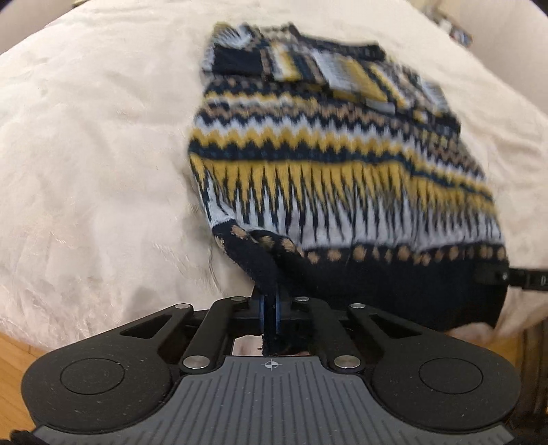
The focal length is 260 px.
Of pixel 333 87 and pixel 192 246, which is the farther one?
pixel 333 87

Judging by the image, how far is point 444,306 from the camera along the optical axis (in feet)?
0.65

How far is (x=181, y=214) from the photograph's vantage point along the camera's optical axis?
0.20m

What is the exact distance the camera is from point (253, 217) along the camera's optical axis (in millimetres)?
203

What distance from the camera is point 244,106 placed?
0.794 feet

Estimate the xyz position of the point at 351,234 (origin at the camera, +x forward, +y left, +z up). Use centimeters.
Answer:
(21.3, -6.9, -0.5)

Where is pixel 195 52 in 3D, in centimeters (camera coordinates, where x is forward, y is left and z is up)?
(29.3, 11.1, 25.7)

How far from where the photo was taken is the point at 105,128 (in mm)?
217

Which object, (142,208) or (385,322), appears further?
(142,208)

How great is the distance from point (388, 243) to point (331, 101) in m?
0.19

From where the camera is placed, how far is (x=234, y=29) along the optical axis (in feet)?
1.07

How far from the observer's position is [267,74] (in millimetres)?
275

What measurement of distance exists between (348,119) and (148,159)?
0.21 metres

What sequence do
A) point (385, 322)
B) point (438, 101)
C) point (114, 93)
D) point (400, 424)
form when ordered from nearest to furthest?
1. point (400, 424)
2. point (385, 322)
3. point (114, 93)
4. point (438, 101)

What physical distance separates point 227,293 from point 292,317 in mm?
98

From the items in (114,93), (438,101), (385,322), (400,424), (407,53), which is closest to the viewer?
(400,424)

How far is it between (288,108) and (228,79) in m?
0.09

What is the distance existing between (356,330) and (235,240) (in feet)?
0.35

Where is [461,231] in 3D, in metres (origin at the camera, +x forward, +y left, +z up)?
(0.228, -0.211, -0.003)

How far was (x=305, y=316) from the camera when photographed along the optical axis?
94 millimetres

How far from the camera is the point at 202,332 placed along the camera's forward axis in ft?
0.24

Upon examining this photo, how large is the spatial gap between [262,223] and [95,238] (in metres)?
0.14
